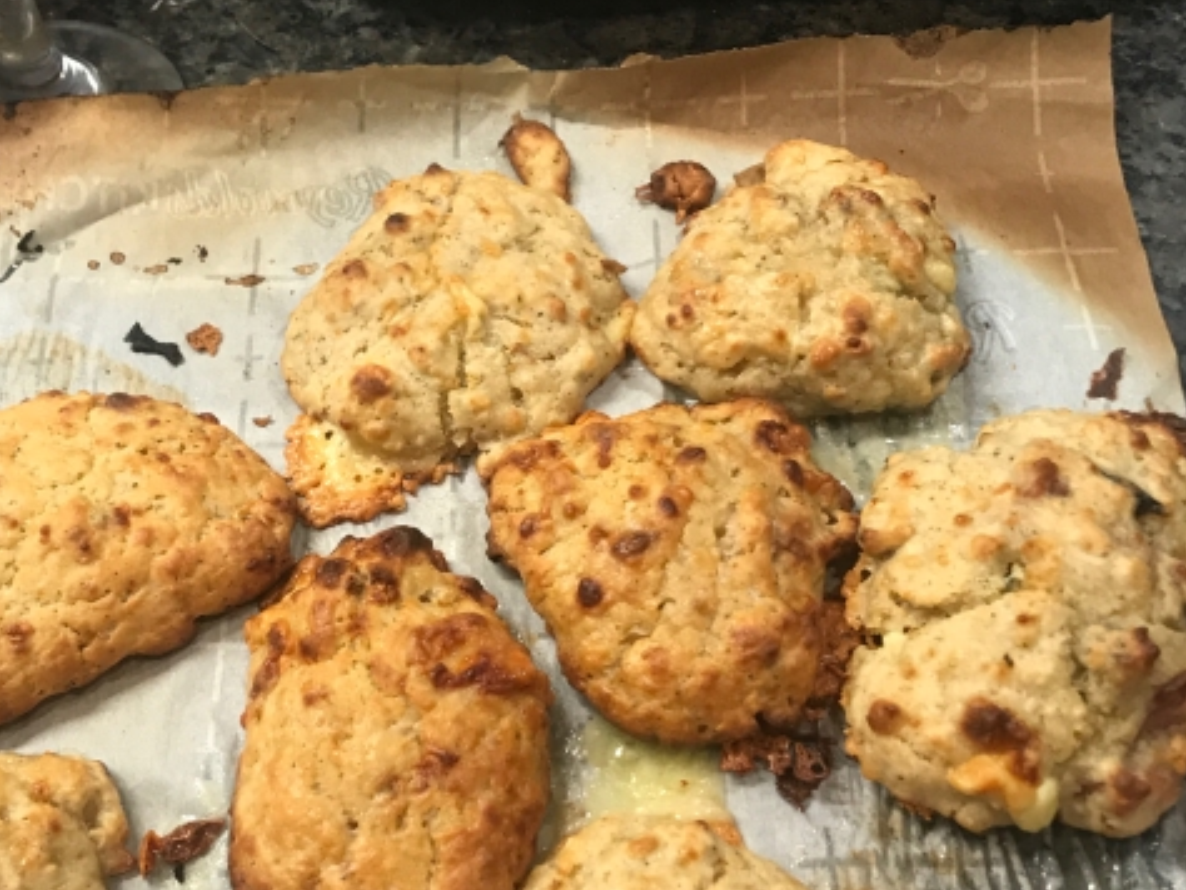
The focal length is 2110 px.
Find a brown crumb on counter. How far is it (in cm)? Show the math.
Location: (178, 846)
Edges: (138, 861), (223, 826)
Span in the image = √((223 − 138)² + (861 − 826)²) = 92 px
True span ≈ 2.1 cm
Depth = focal length × true span ÷ span in the image = 2110 × 2.1 ÷ 92 = 48.2 cm
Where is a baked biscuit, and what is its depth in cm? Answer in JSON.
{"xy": [386, 768], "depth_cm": 46.1}
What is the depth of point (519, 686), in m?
0.473
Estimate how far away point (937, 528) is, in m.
0.482
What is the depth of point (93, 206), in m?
0.556
